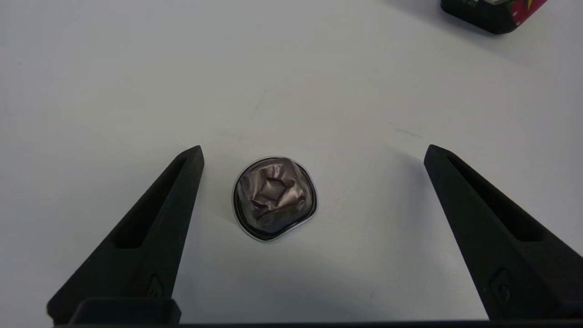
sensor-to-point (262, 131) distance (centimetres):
14
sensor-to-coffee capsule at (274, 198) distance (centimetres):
10
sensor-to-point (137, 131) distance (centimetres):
13
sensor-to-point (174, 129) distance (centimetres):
13
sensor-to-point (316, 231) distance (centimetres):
13
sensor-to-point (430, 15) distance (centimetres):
16
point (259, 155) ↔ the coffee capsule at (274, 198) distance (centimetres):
4
